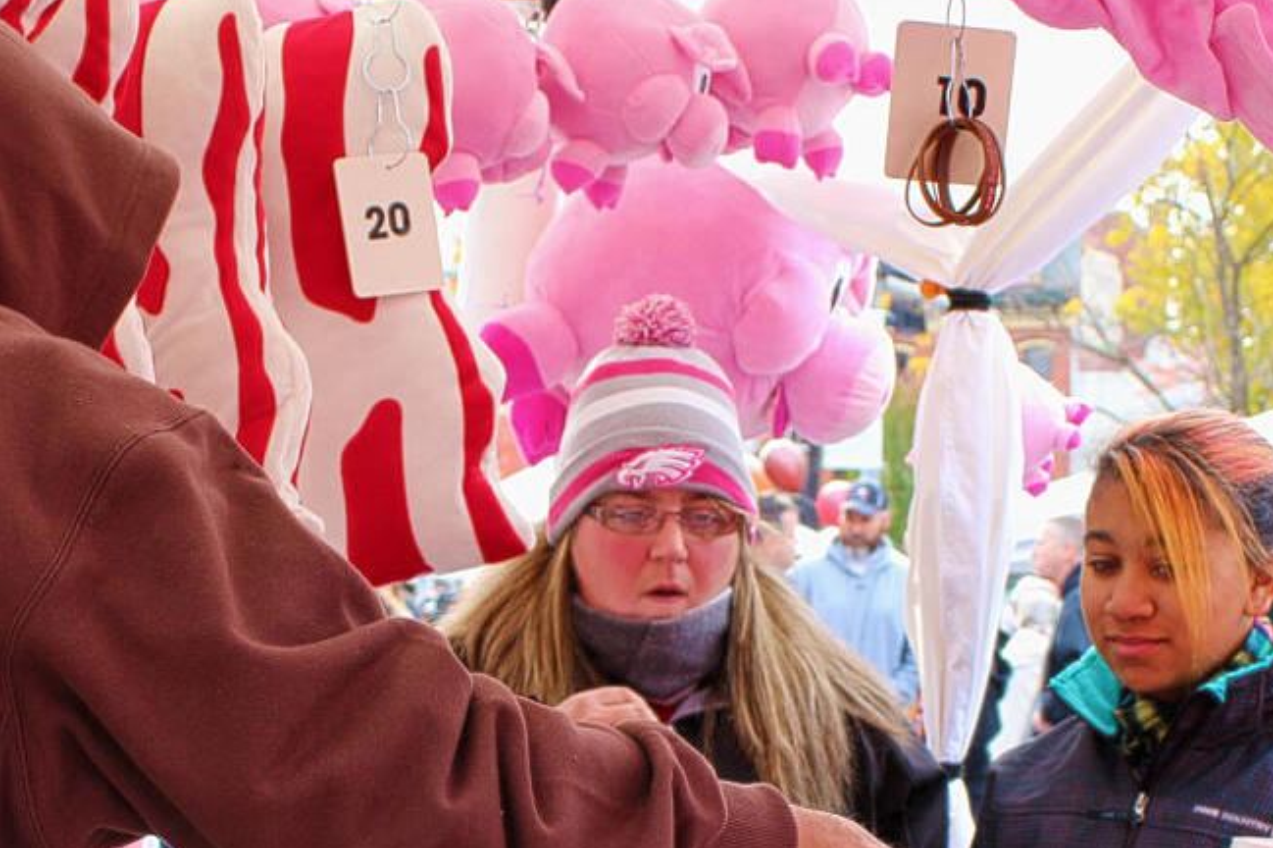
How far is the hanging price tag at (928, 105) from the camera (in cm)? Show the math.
Opposite edges: (954, 27), (954, 184)
True size: about 16.3 cm
Size in the image = 184 - 27 = 157 px
Focal length: about 1980 px
Distance = focal length * true size / size in the image = 1980 * 16.3 / 157 = 205.6 cm
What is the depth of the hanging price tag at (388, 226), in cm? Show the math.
Opposite edges: (381, 154), (399, 297)
True size: about 14.0 cm
Size in the image = sqrt((399 - 381)^2 + (297 - 154)^2) = 144 px
Distance = focal length * true size / size in the image = 1980 * 14.0 / 144 = 192.5 cm
